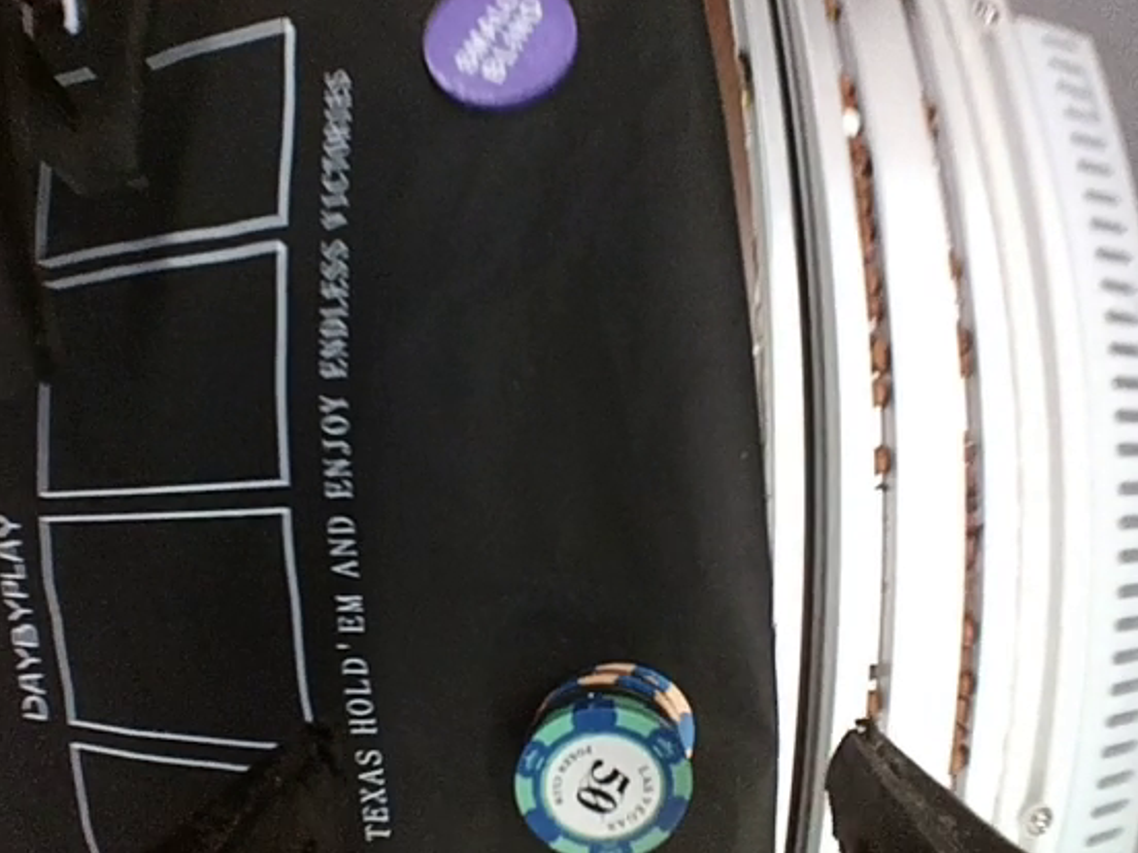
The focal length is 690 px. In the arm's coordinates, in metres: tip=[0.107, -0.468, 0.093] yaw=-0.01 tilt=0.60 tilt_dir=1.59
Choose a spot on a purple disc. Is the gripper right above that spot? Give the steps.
Purple disc: at (504, 33)
Going straight down, the gripper lands at: (594, 683)
Error right in the image ≈ -0.027 m
Error up in the image ≈ 0.182 m
Image right, in the arm's axes = (cos(yaw), sin(yaw)) = (cos(-0.01), sin(-0.01)) = (1.000, -0.010)
Image up, in the arm's axes = (-sin(yaw), cos(yaw)) = (0.010, 1.000)
Move = error right * image right + error up * image up = -0.027 * (1.000, -0.010) + 0.182 * (0.010, 1.000) = (-0.025, 0.182) m
Goal = tip + move = (0.107, -0.468) + (-0.025, 0.182) = (0.082, -0.286) m
Length of the move = sqrt((-0.025)^2 + 0.182^2) = 0.184 m
Lined up (within 0.02 m)? 0.184 >= 0.02, so no
